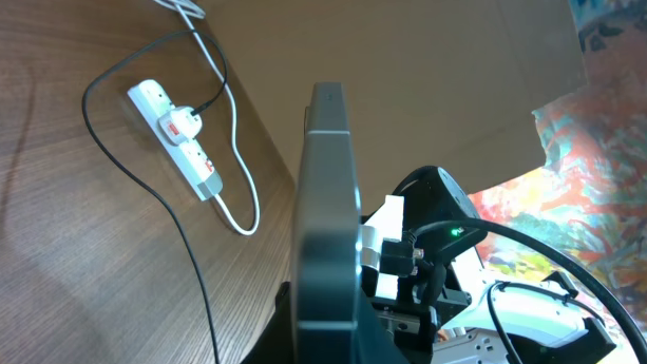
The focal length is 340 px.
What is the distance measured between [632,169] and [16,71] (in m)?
2.92

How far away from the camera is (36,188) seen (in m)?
0.33

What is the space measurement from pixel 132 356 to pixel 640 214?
2961mm

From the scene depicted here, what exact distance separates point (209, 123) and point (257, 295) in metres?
0.34

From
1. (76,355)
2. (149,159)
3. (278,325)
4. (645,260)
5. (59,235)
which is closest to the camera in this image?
(278,325)

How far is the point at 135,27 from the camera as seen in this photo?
23.04 inches

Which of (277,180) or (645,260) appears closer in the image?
(277,180)

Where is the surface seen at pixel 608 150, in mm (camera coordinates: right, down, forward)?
(1814, -202, 2149)

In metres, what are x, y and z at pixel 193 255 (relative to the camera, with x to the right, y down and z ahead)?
(-0.186, 0.106, 0.489)

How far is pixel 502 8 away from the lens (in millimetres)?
764

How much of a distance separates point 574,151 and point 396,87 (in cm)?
196.2

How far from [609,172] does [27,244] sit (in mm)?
2834

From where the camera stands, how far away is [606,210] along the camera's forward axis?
2260mm

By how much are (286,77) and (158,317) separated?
66.3 cm

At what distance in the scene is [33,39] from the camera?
398mm

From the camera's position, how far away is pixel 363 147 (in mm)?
929

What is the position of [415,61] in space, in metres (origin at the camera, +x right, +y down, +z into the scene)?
(0.223, -0.293, 0.830)

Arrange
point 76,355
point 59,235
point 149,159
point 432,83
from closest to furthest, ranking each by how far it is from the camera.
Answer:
1. point 76,355
2. point 59,235
3. point 149,159
4. point 432,83

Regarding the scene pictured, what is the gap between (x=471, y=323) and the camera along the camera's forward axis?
0.34m

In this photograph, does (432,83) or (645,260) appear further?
(645,260)

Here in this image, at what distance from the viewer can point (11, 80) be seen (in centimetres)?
35.4

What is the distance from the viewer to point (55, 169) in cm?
35.8
